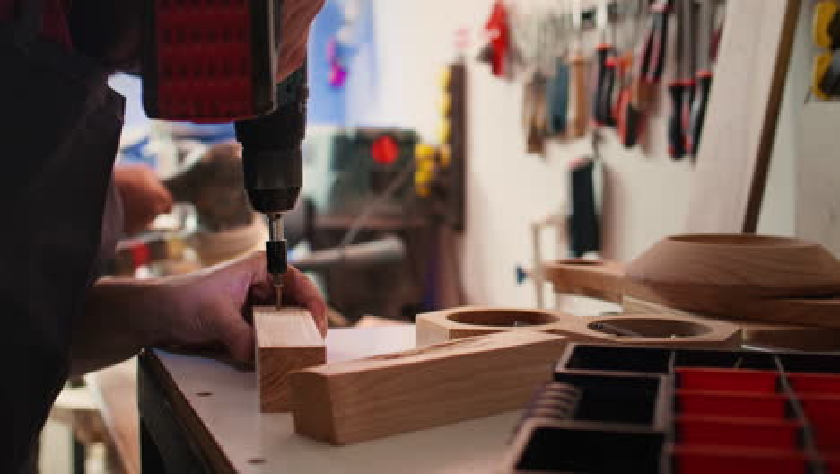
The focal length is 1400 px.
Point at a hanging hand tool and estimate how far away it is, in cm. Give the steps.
Position in the image: (629, 106)
Endpoints: (627, 54), (630, 146)
Apparent size = √((630 − 627)² + (146 − 54)²) = 92 px
Actual size ≈ 14.6 cm
Depth = focal length × actual size ÷ apparent size = 1400 × 14.6 ÷ 92 = 222.2 cm
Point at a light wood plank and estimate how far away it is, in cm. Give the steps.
Position in the image: (420, 386)
Endpoints: (295, 412), (557, 358)
Apparent size = √((557 − 295)² + (412 − 358)²) = 268 px
Actual size ≈ 19.2 cm
Depth = focal length × actual size ÷ apparent size = 1400 × 19.2 ÷ 268 = 100.3 cm
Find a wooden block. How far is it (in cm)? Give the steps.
Position in the image: (578, 325)
Endpoints: (417, 322), (740, 333)
Apparent size = √((740 − 417)² + (333 − 322)²) = 323 px
Actual size ≈ 26.8 cm
Depth = focal length × actual size ÷ apparent size = 1400 × 26.8 ÷ 323 = 116.2 cm
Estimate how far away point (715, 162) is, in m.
1.659
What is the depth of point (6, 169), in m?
1.022
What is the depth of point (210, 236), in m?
2.144
